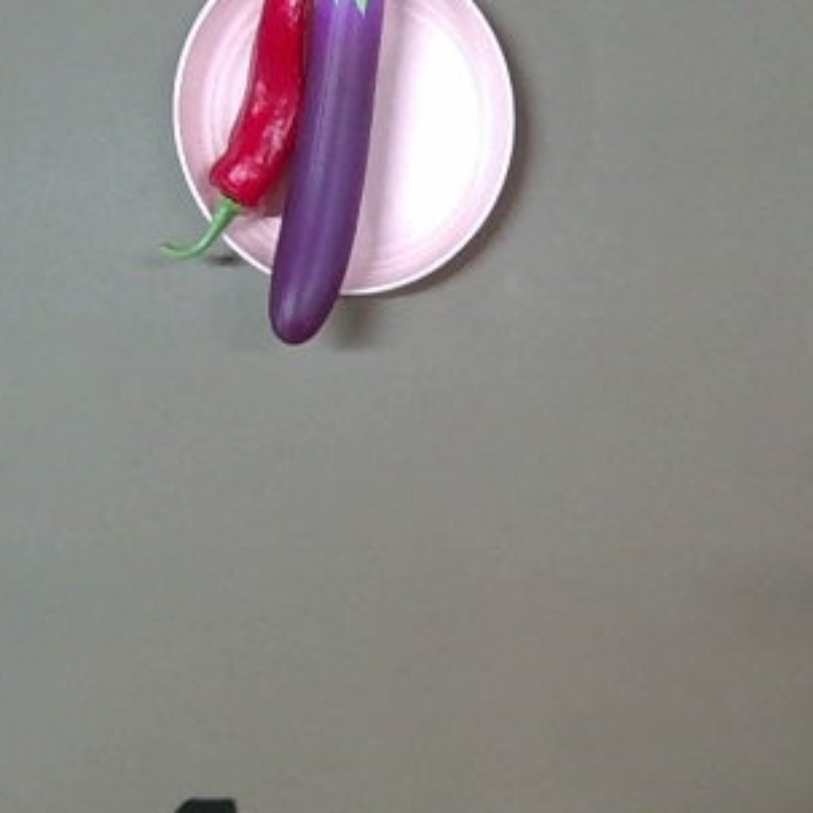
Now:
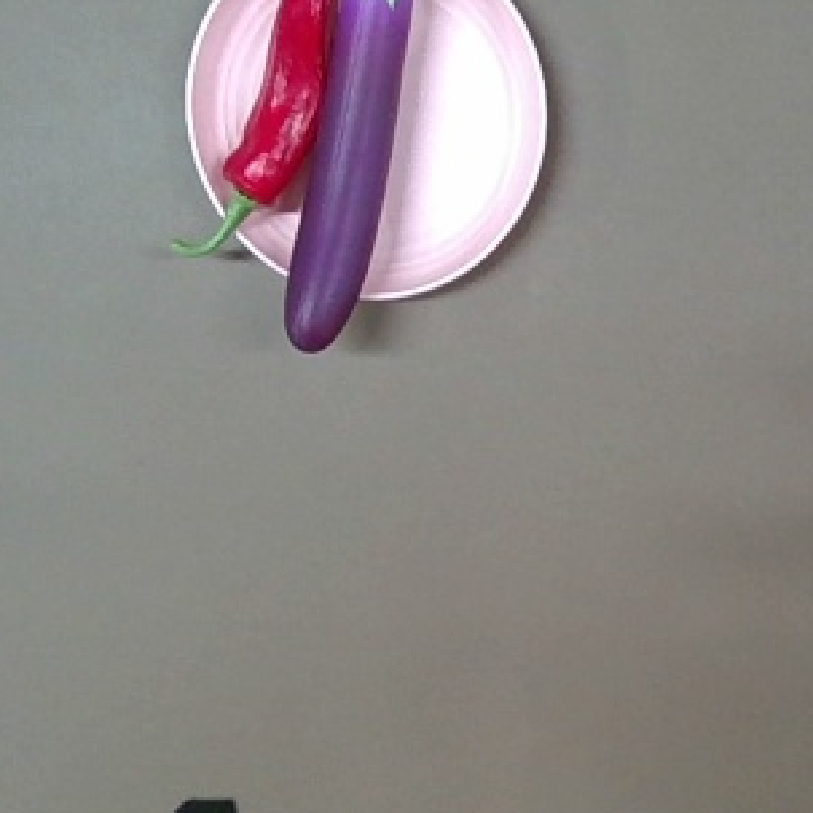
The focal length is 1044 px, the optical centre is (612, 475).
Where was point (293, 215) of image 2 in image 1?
[277, 218]
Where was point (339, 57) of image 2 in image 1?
[315, 64]
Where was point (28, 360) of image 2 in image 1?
[28, 370]
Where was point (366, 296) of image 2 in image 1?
[347, 291]
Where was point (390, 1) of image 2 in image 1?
[361, 8]
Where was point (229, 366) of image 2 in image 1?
[220, 367]
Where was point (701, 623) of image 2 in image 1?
[686, 605]
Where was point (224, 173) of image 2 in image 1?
[210, 179]
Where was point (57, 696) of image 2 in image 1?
[59, 700]
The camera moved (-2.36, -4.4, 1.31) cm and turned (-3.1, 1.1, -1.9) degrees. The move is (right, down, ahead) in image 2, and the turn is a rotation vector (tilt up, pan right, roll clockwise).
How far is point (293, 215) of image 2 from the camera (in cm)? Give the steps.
In image 1: (277, 218)
Lens distortion: small
Without the rotation = (277, 218) rotated by (3.1, -1.1, 1.9) degrees = (259, 144)
Shift in y = 144 - 215 = -71 px
Pixels from centre = 144 - 475 = -331 px
Depth = (focal length × move down - pixels from centre × move ahead) / shift = (1044 × (-4.4) - (-331) × 1.31) / (-71) = (-4593.6 - (-433.61)) / (-71) = -4159.99 / (-71) = 58.6 cm
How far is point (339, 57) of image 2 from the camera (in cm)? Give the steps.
In image 1: (315, 64)
Lens distortion: small
Without the rotation = (315, 64) rotated by (3.1, -1.1, 1.9) degrees = (301, -16)
Shift in y = -16 - 57 = -73 px
Pixels from centre = -16 - 475 = -491 px
Depth = (focal length × move down - pixels from centre × move ahead) / shift = (1044 × (-4.4) - (-491) × 1.31) / (-73) = (-4593.6 - (-643.21)) / (-73) = -3950.39 / (-73) = 54.1 cm
